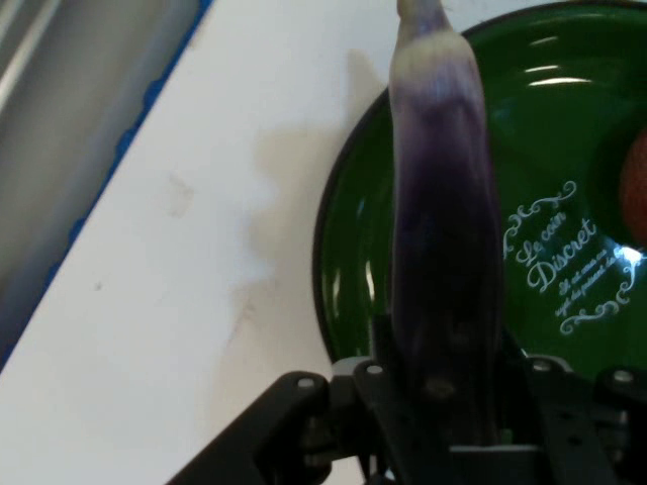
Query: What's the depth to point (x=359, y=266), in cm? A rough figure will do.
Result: Roughly 30cm.
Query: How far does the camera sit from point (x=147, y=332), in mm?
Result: Roughly 346mm.
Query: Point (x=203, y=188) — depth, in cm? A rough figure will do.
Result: Roughly 33cm.
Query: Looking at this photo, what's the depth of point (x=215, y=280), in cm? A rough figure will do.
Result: Roughly 33cm.
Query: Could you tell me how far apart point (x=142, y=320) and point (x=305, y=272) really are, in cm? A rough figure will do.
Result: Roughly 10cm.
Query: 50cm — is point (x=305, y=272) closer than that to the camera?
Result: Yes.
